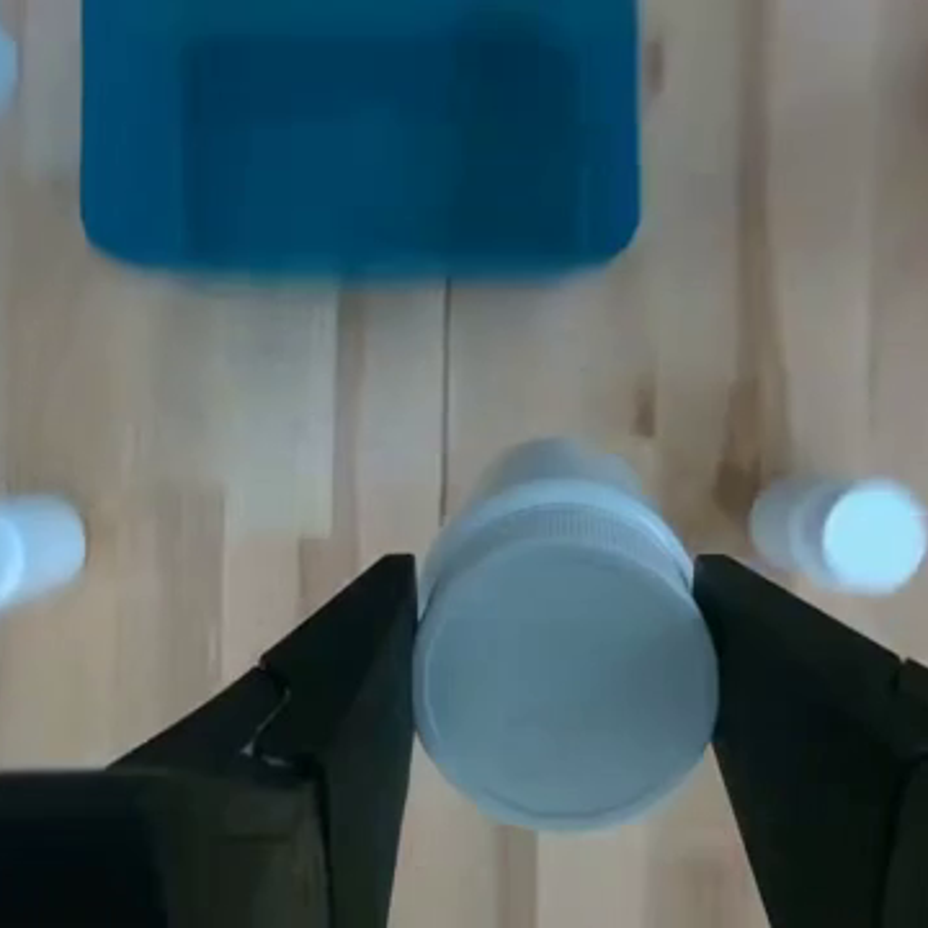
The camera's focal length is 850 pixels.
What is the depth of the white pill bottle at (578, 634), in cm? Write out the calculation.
Physical size ≈ 3.2 cm
Endpoints: (418, 634), (707, 634)
Apparent size = 707 − 418 = 289 px
Distance from the camera = focal length × physical size / apparent size = 850 × 3.2 / 289 = 9.4 cm
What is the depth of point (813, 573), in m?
0.295
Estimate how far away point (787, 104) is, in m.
0.350
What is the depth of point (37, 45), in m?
0.343
